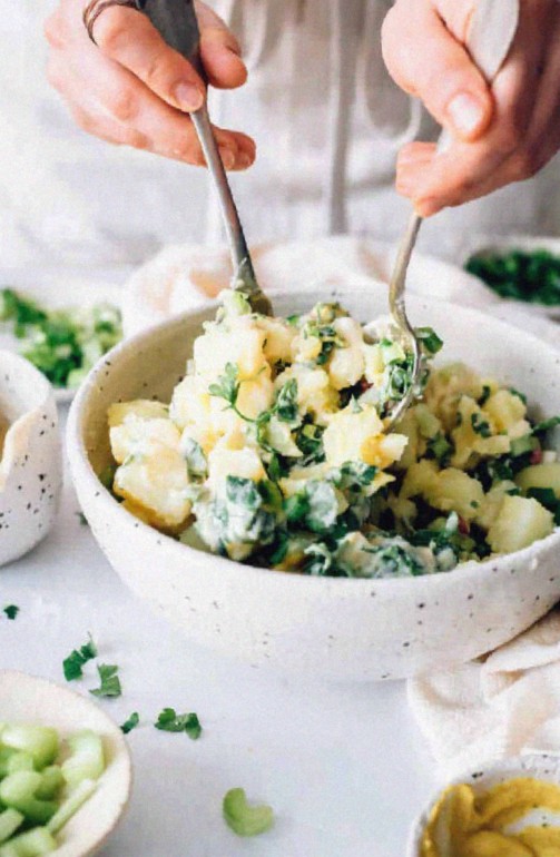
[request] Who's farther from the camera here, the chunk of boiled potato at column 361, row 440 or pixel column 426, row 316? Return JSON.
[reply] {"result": "pixel column 426, row 316"}
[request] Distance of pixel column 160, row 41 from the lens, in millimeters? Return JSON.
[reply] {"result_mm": 815}
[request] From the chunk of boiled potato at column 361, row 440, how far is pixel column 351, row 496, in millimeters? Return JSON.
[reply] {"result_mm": 26}
